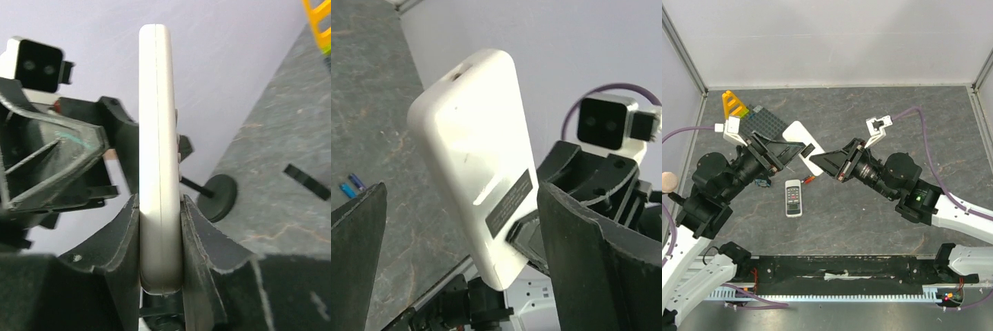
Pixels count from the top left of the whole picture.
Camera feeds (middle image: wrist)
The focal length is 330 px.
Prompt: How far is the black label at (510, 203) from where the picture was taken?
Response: 16.2 centimetres

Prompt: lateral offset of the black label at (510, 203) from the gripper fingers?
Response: right 2.4 centimetres

